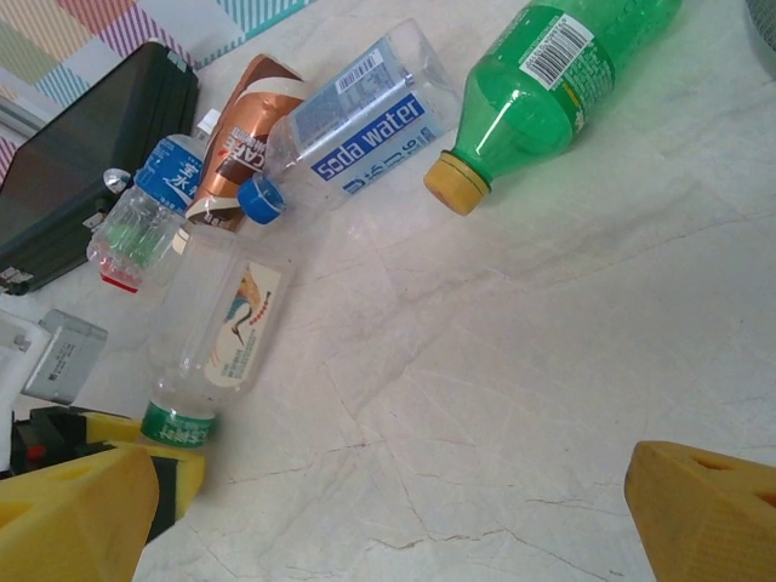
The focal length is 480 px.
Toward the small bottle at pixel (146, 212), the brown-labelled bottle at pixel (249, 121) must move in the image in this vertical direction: down.
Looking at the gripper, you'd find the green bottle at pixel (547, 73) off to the right in this shot.
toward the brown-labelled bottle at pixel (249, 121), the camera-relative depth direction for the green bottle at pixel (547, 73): farther
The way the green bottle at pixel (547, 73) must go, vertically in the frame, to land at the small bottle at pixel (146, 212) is down.
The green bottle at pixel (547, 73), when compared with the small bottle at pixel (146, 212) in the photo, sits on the right.
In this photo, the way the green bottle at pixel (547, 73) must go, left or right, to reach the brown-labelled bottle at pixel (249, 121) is left.
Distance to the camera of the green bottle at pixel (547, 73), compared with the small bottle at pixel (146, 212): closer.
